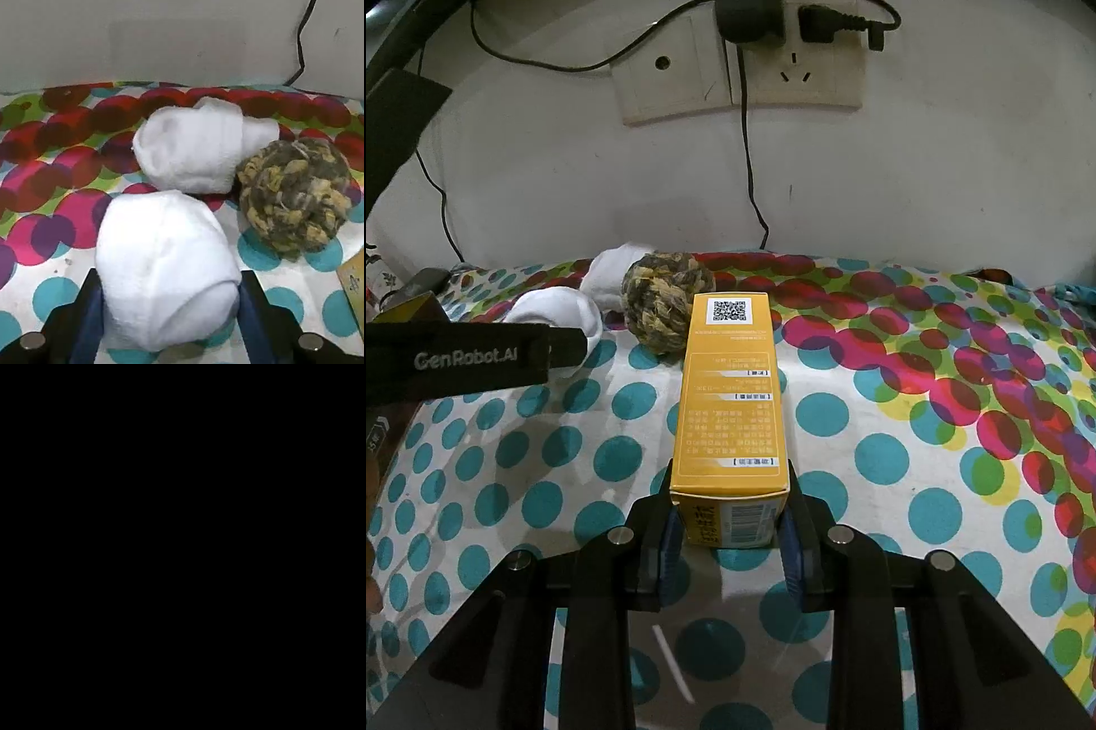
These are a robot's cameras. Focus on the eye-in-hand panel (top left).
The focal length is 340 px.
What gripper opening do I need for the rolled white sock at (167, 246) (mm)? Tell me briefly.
About 48 millimeters across.
